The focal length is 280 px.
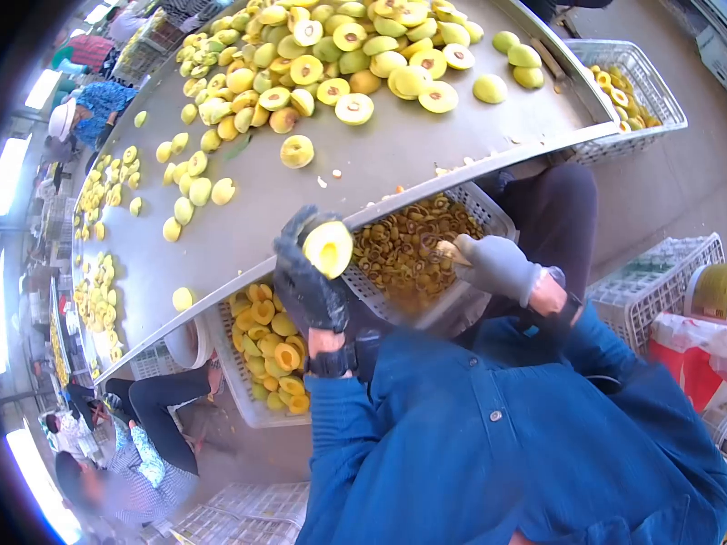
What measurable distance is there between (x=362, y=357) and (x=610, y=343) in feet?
1.056

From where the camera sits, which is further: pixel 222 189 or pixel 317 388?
pixel 222 189

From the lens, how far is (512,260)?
0.316 meters

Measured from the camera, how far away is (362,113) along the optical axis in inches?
17.03

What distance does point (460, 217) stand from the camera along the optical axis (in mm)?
696

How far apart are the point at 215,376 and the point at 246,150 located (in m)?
0.937

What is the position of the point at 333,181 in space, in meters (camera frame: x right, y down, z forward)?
(-0.057, -0.163, 0.486)

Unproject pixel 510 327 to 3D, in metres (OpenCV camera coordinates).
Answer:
(0.222, 0.084, 0.379)

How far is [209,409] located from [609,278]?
5.636ft

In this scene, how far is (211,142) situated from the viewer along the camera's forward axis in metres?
0.565

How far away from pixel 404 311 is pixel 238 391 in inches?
22.16

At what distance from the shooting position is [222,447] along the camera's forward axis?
105.5 cm

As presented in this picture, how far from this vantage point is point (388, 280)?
0.771 m

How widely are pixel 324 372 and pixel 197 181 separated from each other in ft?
1.798

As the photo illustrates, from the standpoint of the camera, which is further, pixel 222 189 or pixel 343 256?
pixel 222 189

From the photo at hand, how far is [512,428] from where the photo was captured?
201 millimetres

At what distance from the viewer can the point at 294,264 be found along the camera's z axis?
0.956 ft

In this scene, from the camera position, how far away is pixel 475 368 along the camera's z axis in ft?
1.116

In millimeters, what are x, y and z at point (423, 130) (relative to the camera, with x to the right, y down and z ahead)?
(99, -253, 442)

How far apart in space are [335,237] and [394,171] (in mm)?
200
